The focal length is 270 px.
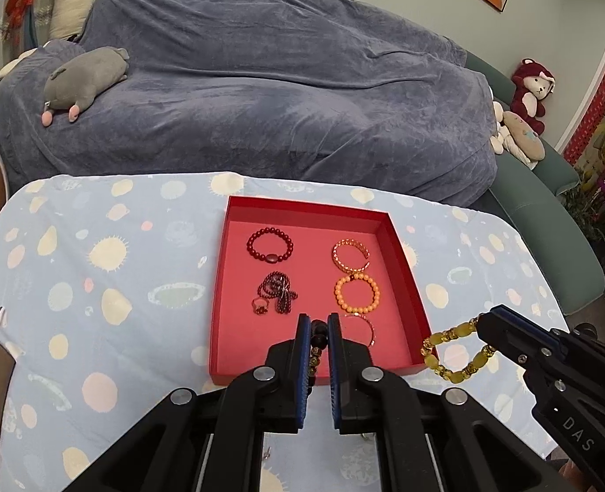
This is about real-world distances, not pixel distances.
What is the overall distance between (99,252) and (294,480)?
0.37 metres

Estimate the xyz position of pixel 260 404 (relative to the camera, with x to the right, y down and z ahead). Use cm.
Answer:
(-1.3, 4.7, 7.1)

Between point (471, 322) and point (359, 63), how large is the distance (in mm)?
1275

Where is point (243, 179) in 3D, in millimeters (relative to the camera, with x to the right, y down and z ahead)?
(-102, -114, 455)

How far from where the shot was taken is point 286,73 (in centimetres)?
100.3

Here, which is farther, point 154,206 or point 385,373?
point 154,206

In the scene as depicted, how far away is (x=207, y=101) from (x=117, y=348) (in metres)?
0.80

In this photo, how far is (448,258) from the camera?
1.471ft

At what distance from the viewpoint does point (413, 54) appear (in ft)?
3.56

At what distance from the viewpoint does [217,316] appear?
0.27 metres

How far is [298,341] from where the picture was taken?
99 millimetres

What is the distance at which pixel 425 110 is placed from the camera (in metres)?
1.03

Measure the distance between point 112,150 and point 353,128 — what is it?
824 mm

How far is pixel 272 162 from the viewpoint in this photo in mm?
864

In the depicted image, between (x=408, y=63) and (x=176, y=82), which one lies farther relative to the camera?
(x=408, y=63)

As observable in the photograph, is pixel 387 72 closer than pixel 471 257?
No

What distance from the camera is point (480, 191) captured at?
1.08 m

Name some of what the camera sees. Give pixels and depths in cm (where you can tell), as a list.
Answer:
- ring (260, 305)
- tangled dark necklace (275, 290)
- red tray (235, 223): 39.5 cm
- yellow bead bracelet (454, 353)
- blue-grey cover (251, 96): 83.1 cm
